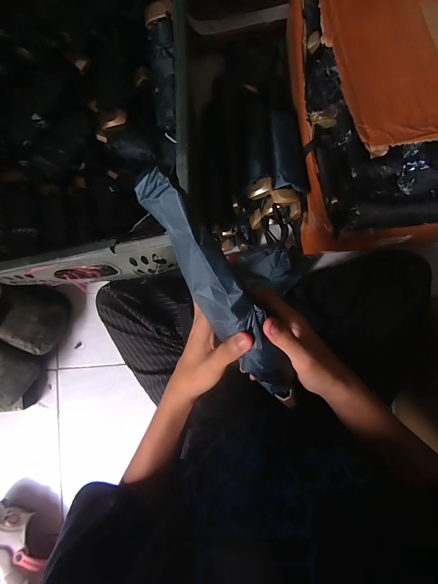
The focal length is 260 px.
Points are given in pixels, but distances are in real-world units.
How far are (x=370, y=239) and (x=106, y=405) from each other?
69.4 cm

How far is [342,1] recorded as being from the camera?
37.2cm

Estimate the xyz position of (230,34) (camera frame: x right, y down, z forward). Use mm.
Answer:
(27, -616, 632)

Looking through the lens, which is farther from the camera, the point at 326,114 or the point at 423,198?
the point at 326,114

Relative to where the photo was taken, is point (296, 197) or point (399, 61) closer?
point (399, 61)

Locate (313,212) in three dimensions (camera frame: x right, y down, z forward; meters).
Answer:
(0.177, -0.148, 0.494)

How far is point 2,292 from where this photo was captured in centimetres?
55.7

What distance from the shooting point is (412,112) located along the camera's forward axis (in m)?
0.310

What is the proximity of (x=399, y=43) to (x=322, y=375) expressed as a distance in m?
0.439

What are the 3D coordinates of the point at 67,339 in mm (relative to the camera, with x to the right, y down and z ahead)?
(-386, 120, 672)

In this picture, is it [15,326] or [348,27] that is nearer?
[348,27]

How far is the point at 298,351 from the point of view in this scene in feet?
0.775

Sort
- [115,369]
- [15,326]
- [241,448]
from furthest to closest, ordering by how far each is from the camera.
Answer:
[115,369] → [15,326] → [241,448]

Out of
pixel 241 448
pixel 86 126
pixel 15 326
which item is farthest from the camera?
pixel 15 326

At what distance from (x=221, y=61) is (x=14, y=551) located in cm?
120.6

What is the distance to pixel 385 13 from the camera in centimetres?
36.2

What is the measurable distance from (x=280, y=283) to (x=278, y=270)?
0.030m

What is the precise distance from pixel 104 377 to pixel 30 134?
52.9 centimetres

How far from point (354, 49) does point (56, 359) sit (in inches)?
32.98

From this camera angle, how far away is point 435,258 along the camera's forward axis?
590 mm

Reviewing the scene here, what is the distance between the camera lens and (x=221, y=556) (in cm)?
20.3

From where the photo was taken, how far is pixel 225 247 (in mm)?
637

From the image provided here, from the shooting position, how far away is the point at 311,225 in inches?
20.52
